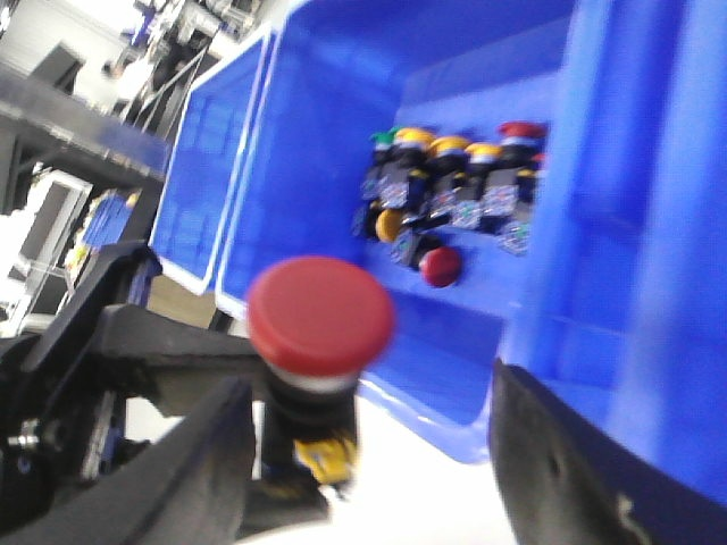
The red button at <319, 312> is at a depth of 137 mm.
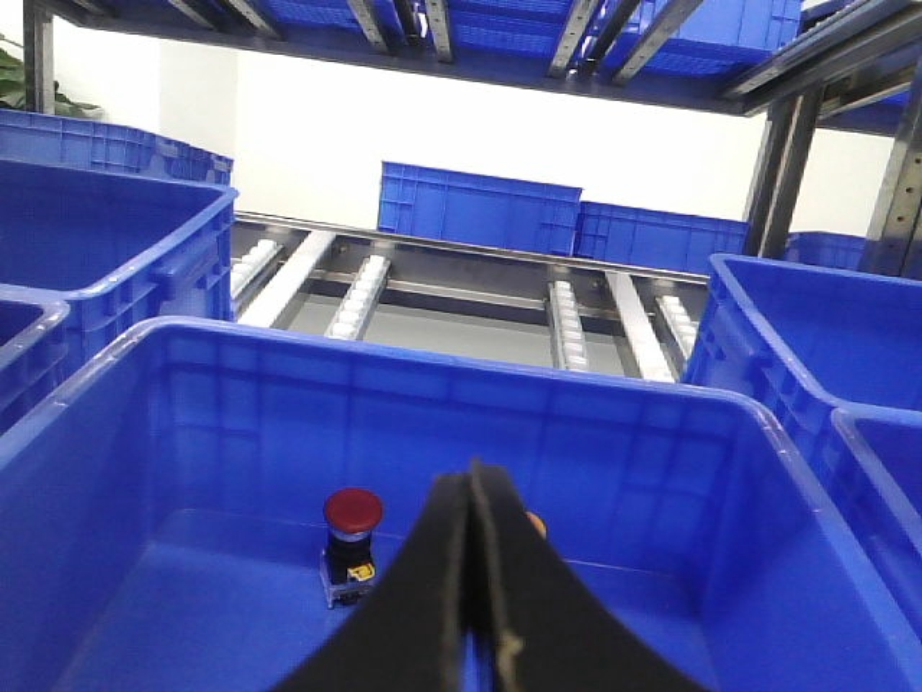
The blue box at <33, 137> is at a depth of 1478 mm.
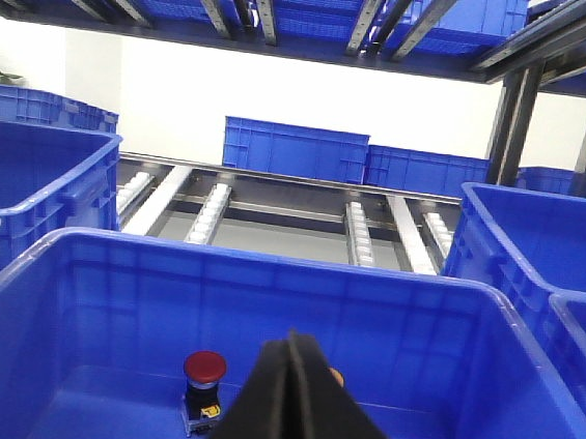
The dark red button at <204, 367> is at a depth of 465 mm.
